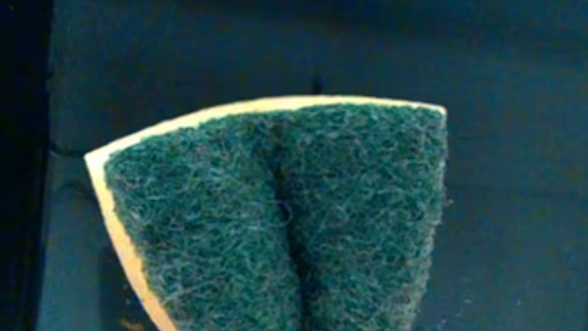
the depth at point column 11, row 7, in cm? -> 12.4 cm or so.
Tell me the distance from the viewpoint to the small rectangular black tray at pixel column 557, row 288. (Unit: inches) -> The small rectangular black tray at pixel column 557, row 288 sits about 6.4 in away.
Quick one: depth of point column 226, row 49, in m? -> It's roughly 0.146 m from the lens.
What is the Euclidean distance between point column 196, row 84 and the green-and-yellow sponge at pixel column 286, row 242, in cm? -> It's about 7.2 cm.
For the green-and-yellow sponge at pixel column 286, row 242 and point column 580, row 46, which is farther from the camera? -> Point column 580, row 46.
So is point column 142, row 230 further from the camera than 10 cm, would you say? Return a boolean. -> False
